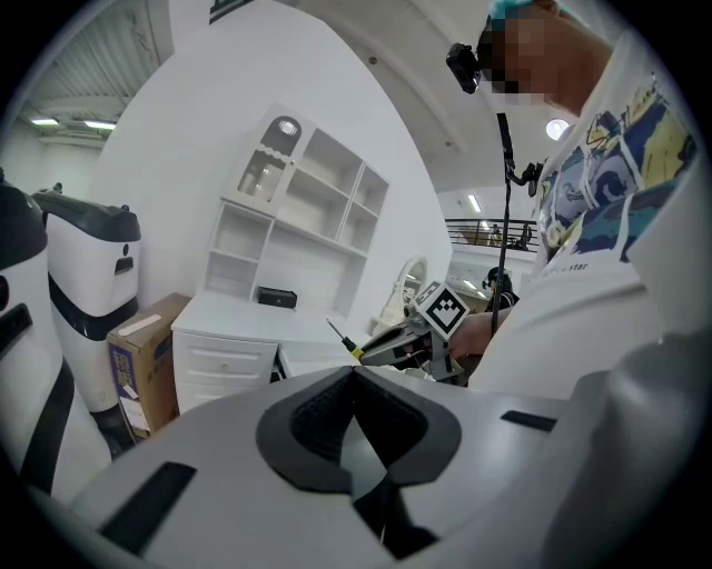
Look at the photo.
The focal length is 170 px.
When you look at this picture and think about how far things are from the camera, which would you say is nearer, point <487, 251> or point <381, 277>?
point <381, 277>
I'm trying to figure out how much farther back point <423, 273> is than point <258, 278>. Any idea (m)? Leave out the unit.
1.06
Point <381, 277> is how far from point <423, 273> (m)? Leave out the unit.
0.78
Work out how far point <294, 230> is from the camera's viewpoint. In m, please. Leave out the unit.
0.99
